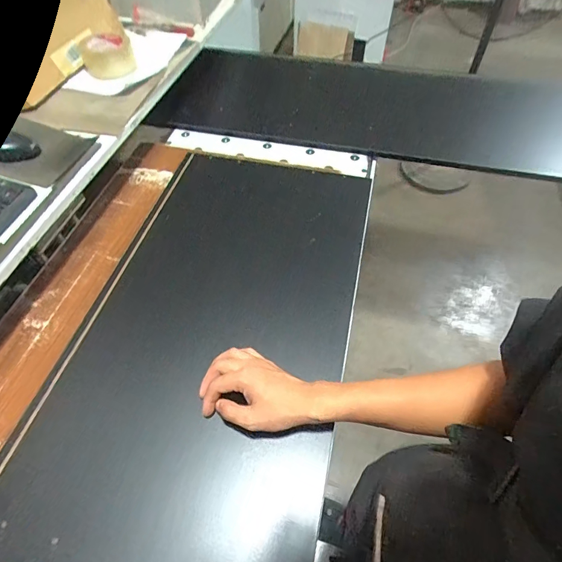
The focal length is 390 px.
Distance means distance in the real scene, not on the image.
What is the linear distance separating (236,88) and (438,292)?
124.2 centimetres

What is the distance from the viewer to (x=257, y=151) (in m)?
0.865

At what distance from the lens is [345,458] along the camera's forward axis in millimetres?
1240

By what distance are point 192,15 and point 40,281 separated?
0.661 metres

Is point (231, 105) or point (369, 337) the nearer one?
point (231, 105)

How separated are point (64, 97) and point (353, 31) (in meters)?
1.423

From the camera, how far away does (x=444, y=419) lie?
0.431 metres

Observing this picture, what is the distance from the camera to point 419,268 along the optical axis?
71.20 inches

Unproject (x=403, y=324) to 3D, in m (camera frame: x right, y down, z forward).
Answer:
(0.522, 0.184, 1.659)

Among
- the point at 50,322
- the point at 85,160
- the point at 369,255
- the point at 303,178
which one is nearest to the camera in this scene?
the point at 50,322

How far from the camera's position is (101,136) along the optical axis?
0.688 metres

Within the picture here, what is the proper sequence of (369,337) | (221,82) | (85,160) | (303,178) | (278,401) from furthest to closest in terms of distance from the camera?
(369,337), (221,82), (303,178), (85,160), (278,401)

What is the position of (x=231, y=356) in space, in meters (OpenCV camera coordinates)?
(-0.065, 0.100, 0.518)

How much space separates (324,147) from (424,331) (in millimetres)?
1077

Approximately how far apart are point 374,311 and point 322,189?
0.992 meters

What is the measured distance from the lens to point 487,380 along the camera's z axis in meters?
0.418

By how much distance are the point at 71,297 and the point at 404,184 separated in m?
1.821

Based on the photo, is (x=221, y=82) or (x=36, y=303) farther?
(x=221, y=82)

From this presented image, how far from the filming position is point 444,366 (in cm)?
154.3

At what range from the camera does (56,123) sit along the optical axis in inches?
28.82

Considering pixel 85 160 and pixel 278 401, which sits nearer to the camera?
pixel 278 401

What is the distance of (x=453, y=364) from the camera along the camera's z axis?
1.552 m

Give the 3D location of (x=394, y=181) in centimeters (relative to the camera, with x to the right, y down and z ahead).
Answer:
(59.5, -52.1, 203.5)
